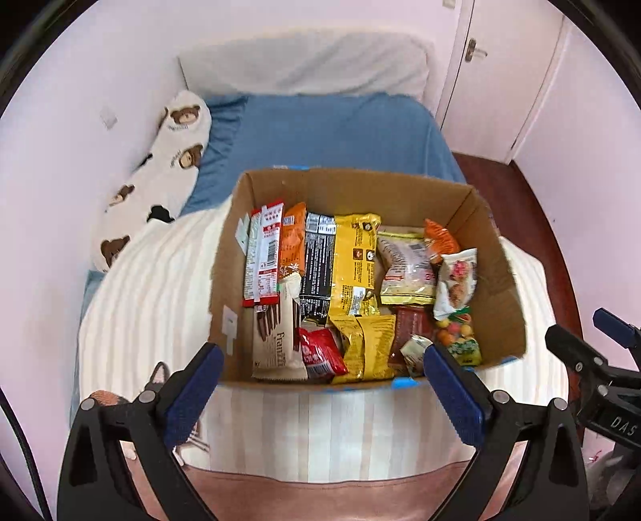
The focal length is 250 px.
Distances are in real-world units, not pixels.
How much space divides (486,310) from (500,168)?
2124 millimetres

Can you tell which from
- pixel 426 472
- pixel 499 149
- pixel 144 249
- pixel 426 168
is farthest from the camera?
pixel 499 149

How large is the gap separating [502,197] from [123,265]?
2.132 meters

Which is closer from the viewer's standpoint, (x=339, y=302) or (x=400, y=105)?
(x=339, y=302)

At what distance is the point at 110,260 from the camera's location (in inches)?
25.01

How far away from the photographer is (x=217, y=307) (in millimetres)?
221

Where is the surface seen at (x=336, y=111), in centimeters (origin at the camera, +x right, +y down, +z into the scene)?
(7.3, -82.3, 106.7)

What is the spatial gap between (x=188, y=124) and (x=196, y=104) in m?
0.162

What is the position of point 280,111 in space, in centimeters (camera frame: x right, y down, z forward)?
(-21.6, -83.8, 107.3)

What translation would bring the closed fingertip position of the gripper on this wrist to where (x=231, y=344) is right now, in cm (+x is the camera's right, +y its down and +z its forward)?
(-9.8, 4.3, 11.6)

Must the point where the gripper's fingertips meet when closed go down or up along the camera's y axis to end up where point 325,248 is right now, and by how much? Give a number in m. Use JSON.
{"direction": "up", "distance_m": 0.065}

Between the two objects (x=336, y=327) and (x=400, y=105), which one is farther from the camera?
(x=400, y=105)

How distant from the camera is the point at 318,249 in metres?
0.309

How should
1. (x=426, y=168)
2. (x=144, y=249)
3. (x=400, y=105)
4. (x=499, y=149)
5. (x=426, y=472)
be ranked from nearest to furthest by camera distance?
1. (x=426, y=472)
2. (x=144, y=249)
3. (x=426, y=168)
4. (x=400, y=105)
5. (x=499, y=149)

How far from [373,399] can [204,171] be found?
1051mm

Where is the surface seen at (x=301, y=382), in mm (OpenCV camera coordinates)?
(-22, 119, 248)

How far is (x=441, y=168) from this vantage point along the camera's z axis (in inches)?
34.19

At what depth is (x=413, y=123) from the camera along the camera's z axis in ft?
3.335

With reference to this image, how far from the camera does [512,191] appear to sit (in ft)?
4.866

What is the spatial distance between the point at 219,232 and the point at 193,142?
0.907 metres

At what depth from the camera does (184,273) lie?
320 mm

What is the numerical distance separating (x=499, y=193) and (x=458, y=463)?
1.911 meters

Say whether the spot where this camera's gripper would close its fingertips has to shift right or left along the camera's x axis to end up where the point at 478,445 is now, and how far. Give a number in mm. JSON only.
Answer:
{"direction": "right", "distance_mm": 52}

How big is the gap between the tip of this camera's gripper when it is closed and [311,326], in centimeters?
17.0

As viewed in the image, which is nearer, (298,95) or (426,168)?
(426,168)

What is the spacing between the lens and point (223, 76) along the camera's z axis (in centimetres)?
102.2

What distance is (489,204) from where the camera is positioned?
1405 mm
